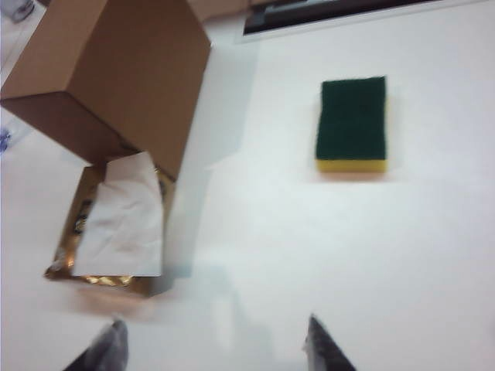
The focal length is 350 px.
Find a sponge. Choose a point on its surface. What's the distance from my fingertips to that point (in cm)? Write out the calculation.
Where the fingertips would meet: at (219, 321), depth ≈ 9.6 cm
Sponge: at (351, 124), depth ≈ 36.6 cm
Ahead = object depth − fingertip depth = 36.6 − 9.6 = 27.0 cm
Right of the fingertips ≈ 11.3 cm
Down from the fingertips ≈ -9.9 cm
Straight-line distance = √(ahead² + right² + down²) = √(27.0² + 11.3² + (-9.9)²) = 30.9 cm
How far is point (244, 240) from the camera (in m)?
0.375
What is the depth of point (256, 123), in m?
0.442
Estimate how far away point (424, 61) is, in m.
0.408
